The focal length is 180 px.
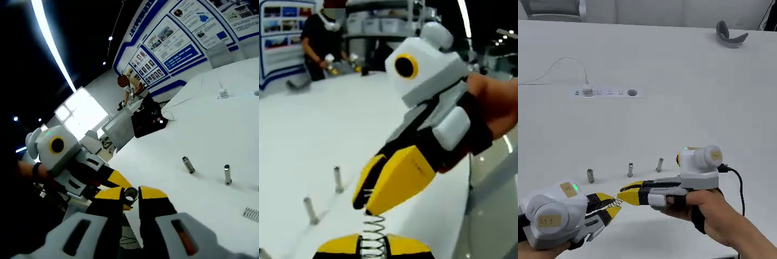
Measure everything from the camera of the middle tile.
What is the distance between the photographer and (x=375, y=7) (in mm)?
2367

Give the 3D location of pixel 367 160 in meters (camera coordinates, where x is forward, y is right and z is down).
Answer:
(0.426, -0.053, 0.075)

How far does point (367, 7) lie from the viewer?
235.7 centimetres

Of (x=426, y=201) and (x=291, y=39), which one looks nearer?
(x=426, y=201)

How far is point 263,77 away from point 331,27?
1214 millimetres

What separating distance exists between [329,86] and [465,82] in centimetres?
114.7

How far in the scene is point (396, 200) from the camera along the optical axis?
10.4cm

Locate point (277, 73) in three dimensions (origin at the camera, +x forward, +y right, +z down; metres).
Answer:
(1.984, -1.477, -0.817)

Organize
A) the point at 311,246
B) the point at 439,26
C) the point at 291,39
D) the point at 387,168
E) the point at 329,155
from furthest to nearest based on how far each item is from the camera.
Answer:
the point at 291,39, the point at 329,155, the point at 311,246, the point at 439,26, the point at 387,168

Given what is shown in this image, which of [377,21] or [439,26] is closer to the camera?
[439,26]

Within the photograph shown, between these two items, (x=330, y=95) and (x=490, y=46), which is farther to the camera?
(x=490, y=46)

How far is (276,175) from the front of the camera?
339 mm

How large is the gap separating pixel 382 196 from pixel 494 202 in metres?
0.297

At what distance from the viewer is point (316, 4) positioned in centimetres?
210.7

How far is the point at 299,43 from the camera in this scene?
7.045ft

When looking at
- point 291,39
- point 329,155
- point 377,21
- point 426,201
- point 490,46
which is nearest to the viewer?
point 426,201

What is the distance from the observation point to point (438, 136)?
119 millimetres

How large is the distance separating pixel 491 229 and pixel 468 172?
178 mm

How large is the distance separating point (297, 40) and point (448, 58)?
268.3 cm

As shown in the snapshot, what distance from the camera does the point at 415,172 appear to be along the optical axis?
4.24 inches

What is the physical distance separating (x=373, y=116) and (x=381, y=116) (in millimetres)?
32

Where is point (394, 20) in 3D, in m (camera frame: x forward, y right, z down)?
(2.192, 0.126, -1.569)

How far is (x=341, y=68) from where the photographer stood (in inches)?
62.44
